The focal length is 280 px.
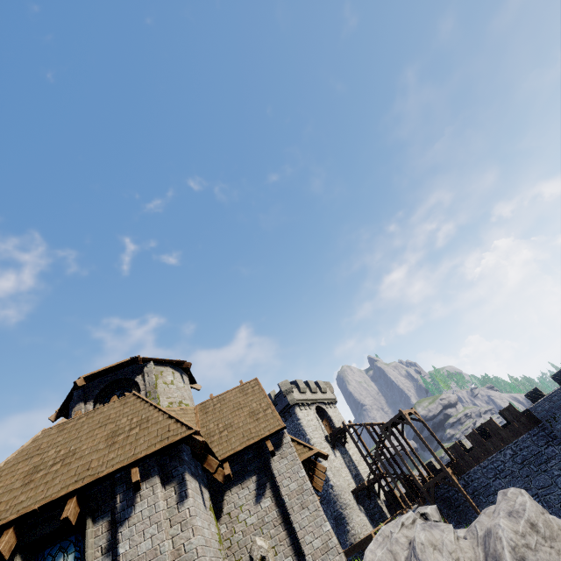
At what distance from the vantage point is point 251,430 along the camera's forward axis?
10.3 meters

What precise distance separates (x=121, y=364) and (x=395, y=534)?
12185 mm

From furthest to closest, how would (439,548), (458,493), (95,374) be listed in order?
(458,493) > (95,374) > (439,548)

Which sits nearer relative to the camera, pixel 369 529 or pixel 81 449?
pixel 81 449

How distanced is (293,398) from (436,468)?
16958 millimetres

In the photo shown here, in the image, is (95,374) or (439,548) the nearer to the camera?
(439,548)

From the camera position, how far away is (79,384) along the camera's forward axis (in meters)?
12.0

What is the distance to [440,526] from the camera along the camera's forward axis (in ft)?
16.0

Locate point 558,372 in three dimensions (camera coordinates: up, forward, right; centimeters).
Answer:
(-858, 2603, 2583)

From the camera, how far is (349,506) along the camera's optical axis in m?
28.3

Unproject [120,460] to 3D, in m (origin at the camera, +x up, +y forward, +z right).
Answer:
(-4.51, 7.02, -4.01)

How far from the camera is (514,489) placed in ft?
17.6

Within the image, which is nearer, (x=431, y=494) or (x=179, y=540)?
(x=179, y=540)

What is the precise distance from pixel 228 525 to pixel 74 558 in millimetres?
4068

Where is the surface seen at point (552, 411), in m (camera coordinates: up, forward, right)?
(-10.59, 22.67, 22.00)

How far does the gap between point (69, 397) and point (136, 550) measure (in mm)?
9420

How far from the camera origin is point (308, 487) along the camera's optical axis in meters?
9.02

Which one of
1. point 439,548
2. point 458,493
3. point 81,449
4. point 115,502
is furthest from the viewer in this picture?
point 458,493

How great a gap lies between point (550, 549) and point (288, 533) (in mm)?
6739

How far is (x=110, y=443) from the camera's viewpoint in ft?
25.5

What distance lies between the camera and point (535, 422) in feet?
77.0

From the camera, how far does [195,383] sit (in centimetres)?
1644

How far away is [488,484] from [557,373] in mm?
11949
